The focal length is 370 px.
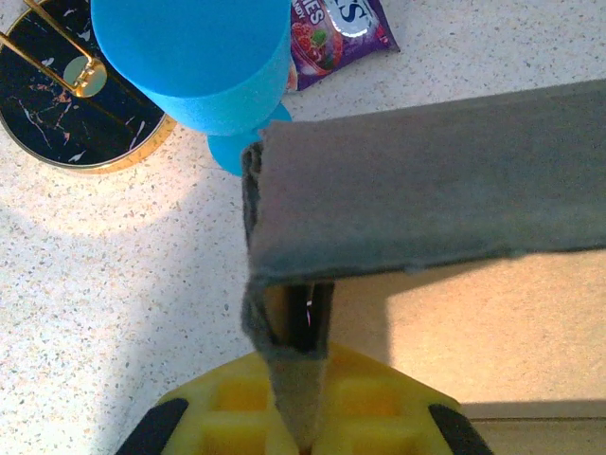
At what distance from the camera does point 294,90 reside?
0.311 m

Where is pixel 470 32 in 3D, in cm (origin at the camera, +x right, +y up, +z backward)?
(14.7, 17.1, -32.2)

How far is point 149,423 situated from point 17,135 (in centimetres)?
33.5

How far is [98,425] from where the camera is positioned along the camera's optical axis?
0.986 ft

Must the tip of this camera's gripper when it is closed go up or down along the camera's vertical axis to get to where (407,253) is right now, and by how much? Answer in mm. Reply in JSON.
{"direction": "up", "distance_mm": 31}

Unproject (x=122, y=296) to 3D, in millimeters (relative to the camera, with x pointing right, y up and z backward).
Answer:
(-152, -58, -308)

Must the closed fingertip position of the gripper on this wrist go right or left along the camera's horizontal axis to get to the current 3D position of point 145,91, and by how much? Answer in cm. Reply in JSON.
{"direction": "left", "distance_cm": 6.8}

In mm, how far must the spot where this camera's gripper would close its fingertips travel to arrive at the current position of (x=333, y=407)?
30

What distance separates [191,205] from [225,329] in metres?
0.108

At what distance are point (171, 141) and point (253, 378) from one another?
0.286 m

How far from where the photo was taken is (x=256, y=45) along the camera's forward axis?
157 mm

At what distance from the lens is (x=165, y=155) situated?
0.316 m

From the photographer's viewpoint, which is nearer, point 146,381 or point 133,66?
point 133,66

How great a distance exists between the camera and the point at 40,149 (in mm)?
296

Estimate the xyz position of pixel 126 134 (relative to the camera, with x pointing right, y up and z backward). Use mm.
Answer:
(-143, 75, -296)

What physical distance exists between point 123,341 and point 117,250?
0.076m

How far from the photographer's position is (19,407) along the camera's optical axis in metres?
0.302

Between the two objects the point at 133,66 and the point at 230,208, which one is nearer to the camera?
the point at 133,66

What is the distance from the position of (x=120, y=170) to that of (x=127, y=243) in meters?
0.063

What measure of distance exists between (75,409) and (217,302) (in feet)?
0.481

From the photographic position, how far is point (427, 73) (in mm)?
319

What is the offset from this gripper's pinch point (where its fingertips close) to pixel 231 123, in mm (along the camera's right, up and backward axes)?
(-38, 87, -96)

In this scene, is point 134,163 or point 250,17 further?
point 134,163

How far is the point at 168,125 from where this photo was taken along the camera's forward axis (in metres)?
0.308

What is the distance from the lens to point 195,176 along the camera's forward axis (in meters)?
0.315
